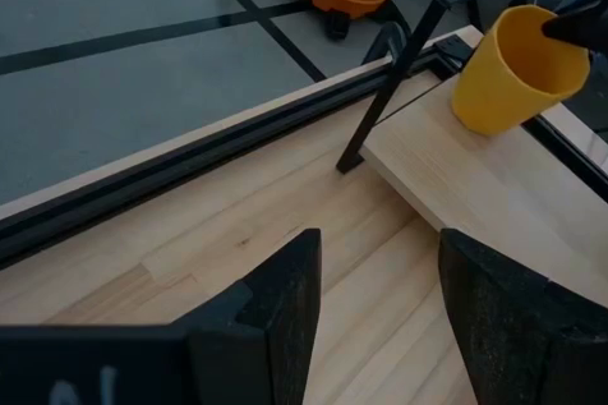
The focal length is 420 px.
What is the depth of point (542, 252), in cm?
35.5
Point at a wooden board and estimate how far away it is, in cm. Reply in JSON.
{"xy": [488, 187], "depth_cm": 37.9}
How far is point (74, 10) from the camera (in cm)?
149.2
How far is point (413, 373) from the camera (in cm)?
29.6
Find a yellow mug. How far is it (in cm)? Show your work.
Location: (511, 91)
Opposite edges: (483, 40), (544, 109)
Size in the image = sqrt((544 - 483)^2 + (109 - 40)^2) = 92 px
Physical size: about 7.8 cm
Distance from the camera = focal length * physical size / size in the image = 420 * 7.8 / 92 = 35.6 cm
